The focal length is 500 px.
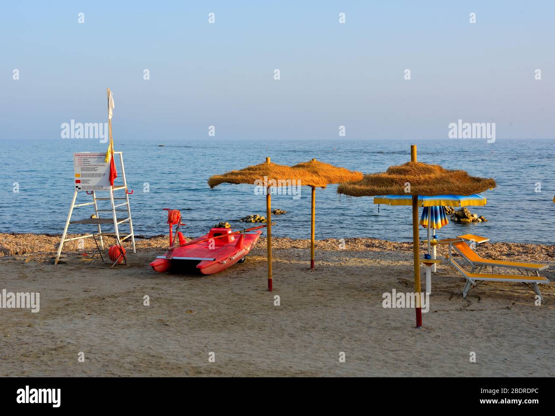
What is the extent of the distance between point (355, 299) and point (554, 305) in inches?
139

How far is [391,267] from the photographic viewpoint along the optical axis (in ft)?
40.3

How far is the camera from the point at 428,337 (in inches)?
295

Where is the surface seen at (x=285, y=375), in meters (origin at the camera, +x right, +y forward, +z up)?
(0.09, 5.87, -1.97)

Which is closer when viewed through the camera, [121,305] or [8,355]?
[8,355]

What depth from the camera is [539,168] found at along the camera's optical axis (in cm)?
5606

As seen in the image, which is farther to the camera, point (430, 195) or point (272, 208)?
point (272, 208)

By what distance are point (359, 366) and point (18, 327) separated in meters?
5.24

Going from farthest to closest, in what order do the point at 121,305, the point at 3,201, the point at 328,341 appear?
the point at 3,201 → the point at 121,305 → the point at 328,341

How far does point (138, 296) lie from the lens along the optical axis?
32.1ft

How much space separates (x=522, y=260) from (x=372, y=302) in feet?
19.6

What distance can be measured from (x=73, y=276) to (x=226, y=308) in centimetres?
448

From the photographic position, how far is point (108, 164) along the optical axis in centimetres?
1286

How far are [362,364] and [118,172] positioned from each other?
62668 mm

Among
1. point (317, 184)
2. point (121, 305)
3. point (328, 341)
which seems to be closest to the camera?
point (328, 341)

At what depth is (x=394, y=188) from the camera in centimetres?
745

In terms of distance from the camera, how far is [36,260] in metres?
13.1

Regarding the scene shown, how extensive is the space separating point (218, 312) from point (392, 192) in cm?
372

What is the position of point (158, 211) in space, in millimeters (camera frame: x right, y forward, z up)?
(-7264, 30593, -186)

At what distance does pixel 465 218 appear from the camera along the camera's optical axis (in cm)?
2419

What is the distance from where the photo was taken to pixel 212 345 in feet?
23.3

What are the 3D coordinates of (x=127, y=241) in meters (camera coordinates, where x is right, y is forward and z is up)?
(-5.12, 17.12, -1.14)

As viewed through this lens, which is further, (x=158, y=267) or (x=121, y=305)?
(x=158, y=267)
